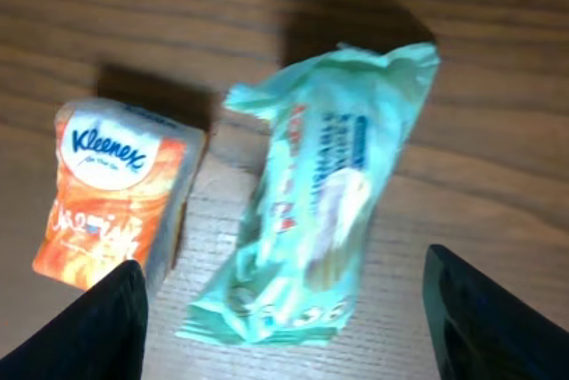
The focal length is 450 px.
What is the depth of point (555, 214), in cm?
17.8
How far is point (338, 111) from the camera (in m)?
0.14
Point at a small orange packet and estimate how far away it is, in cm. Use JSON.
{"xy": [129, 152], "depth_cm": 16.5}
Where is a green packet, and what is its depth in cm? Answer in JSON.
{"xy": [339, 102], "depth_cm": 14.2}
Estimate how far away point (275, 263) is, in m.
0.15
